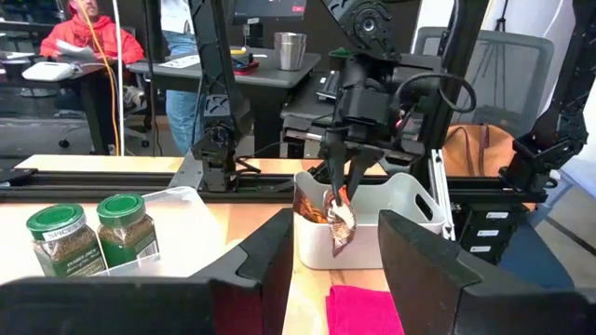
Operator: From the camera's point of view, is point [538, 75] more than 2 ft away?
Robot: Yes
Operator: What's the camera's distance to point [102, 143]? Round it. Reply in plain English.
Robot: The image puts point [102, 143] at a depth of 6 ft.
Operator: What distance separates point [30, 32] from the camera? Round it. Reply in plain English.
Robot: Measured from the camera, point [30, 32] is 8 ft away.
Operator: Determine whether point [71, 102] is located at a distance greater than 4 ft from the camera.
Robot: Yes
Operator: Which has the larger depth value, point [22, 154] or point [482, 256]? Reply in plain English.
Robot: Of point [22, 154] and point [482, 256], the one farther from the camera is point [22, 154].
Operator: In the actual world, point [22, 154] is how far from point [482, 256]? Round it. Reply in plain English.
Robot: From point [22, 154] to point [482, 256] it is 10 ft.
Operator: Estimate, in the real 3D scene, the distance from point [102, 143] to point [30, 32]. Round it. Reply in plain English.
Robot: Point [102, 143] and point [30, 32] sit about 5 ft from each other.
